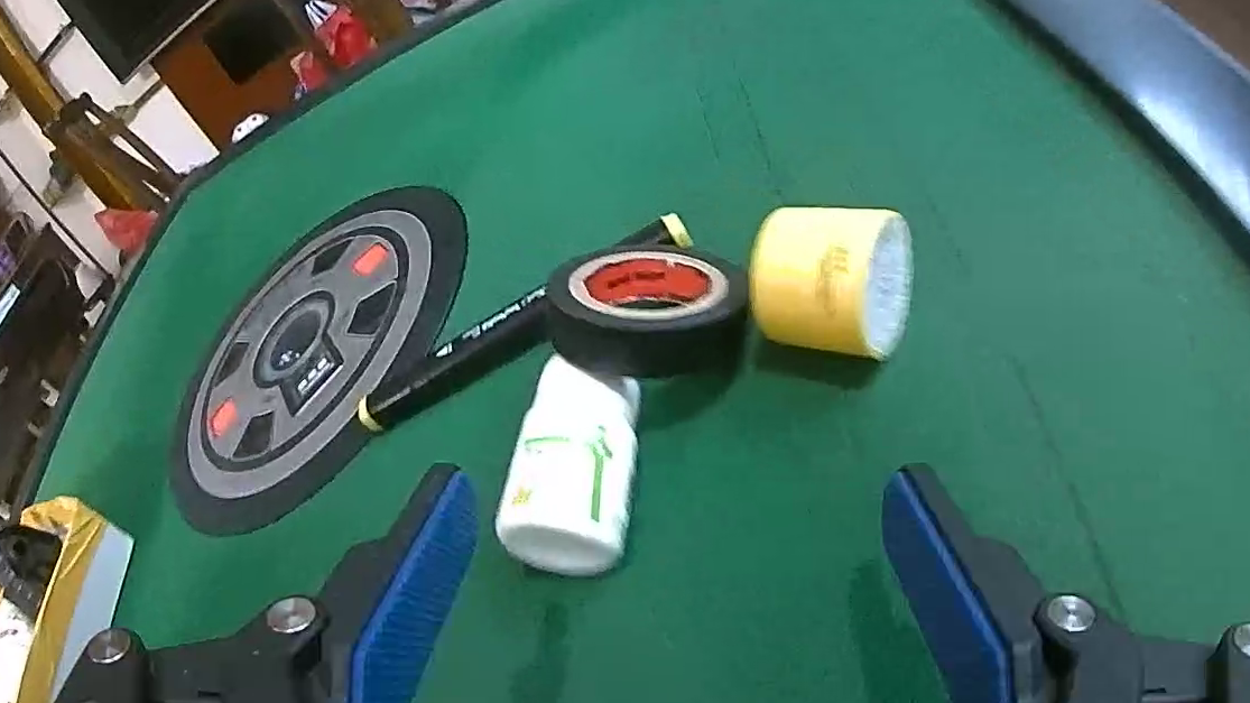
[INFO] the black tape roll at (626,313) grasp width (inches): 2.2
